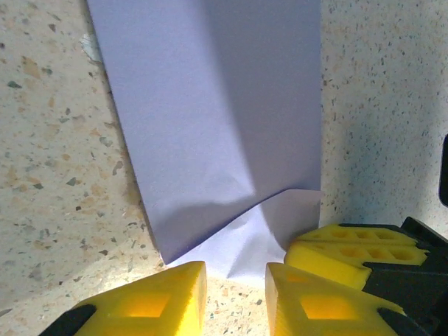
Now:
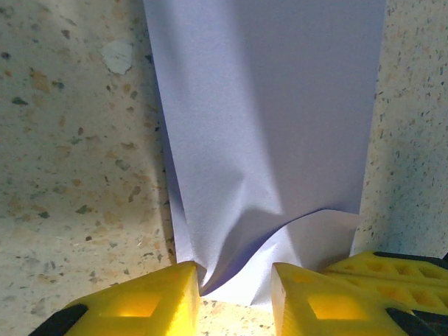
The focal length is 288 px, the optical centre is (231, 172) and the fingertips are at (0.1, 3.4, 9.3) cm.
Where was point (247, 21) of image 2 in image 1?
[204, 19]
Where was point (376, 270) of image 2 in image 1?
[339, 236]
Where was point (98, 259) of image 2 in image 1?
[87, 227]
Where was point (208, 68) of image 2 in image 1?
[171, 61]
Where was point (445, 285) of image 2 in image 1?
[397, 243]
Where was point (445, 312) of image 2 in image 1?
[395, 261]
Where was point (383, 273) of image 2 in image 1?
[345, 238]
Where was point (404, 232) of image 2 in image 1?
[364, 207]
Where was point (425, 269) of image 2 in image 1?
[382, 233]
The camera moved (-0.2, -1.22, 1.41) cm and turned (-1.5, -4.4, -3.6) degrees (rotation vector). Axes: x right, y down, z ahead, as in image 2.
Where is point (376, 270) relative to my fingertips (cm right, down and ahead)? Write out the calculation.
Same point in image 1: (339, 236)
Lens distortion: small
Corrected for the turn = (339, 236) rotated by (1.5, 4.4, 3.6) degrees = (360, 238)
Disparity in y = 238 - 270 = -32 px
Pixels from centre = 238 - 172 = 66 px
Depth = (focal length * move down - pixels from centre * move ahead) / disparity = (288 * (-1.22) - 66 * 1.41) / (-32) = (-351.36 - 93.06) / (-32) = -444.42 / (-32) = 13.9 cm
Right of the camera = (x - centre x) * depth / focal length = (376 - 231) * 13.9 / 288 = 7.0 cm
Down from the camera = (y - centre y) * depth / focal length = (270 - 172) * 13.9 / 288 = 4.7 cm
Offset = (right, down, depth) - fingertips = (7.0, 4.7, 13.9) - (0.1, 3.4, 9.3) = (6.9, 1.3, 4.6) cm
Between the fingers? no
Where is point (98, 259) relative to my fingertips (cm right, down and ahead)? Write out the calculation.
Same point in image 1: (87, 227)
Lens distortion: small
Corrected for the turn = (87, 227) rotated by (1.5, 4.4, 3.6) degrees = (111, 209)
Disparity in y = 209 - 259 = -50 px
Pixels from centre = 209 - 172 = 37 px
Depth = (focal length * move down - pixels from centre * move ahead) / disparity = (288 * (-1.22) - 37 * 1.41) / (-50) = (-351.36 - 52.17) / (-50) = -403.53 / (-50) = 8.1 cm
Right of the camera = (x - centre x) * depth / focal length = (98 - 231) * 8.1 / 288 = -3.7 cm
Down from the camera = (y - centre y) * depth / focal length = (259 - 172) * 8.1 / 288 = 2.4 cm
Offset = (right, down, depth) - fingertips = (-3.7, 2.4, 8.1) - (0.1, 3.4, 9.3) = (-3.8, -1.0, -1.2) cm
Between the fingers? maybe
